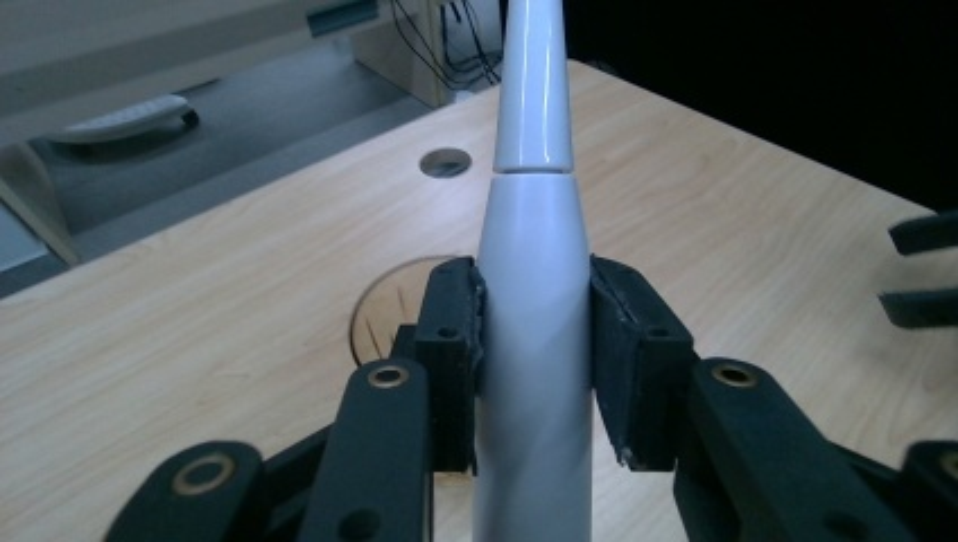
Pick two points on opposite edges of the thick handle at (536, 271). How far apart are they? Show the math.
True size: about 2.1 cm
Edges: (480, 271), (588, 271)
Size in the image = 588 - 480 = 108 px
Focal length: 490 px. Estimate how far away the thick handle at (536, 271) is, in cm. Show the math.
Depth = focal length * true size / size in the image = 490 * 2.1 / 108 = 9.5 cm
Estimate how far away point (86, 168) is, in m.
1.589
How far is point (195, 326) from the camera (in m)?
0.341
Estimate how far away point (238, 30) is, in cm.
122.9
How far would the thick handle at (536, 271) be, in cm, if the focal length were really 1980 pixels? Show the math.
Depth = focal length * true size / size in the image = 1980 * 2.1 / 108 = 38.5 cm
